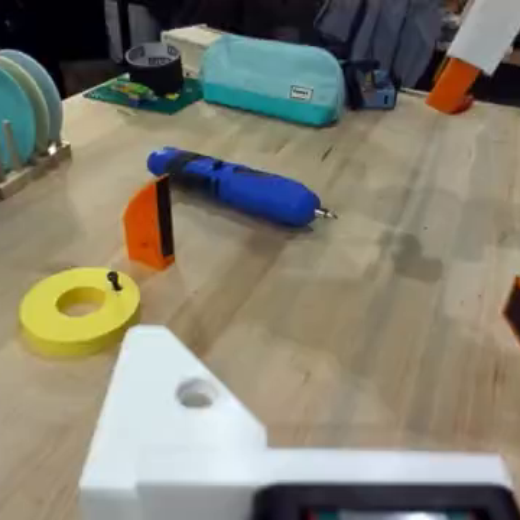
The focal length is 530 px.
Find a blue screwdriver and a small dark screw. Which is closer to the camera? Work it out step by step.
Blue screwdriver: at (240, 185), depth ~ 52.9 cm
Small dark screw: at (111, 279), depth ~ 41.3 cm
Compare the depths: 41.3 < 52.9
Answer: small dark screw
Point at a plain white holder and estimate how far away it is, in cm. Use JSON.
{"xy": [168, 421], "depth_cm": 12.0}
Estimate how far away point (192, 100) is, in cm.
81.8
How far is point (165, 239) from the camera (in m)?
0.46
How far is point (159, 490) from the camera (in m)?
0.10
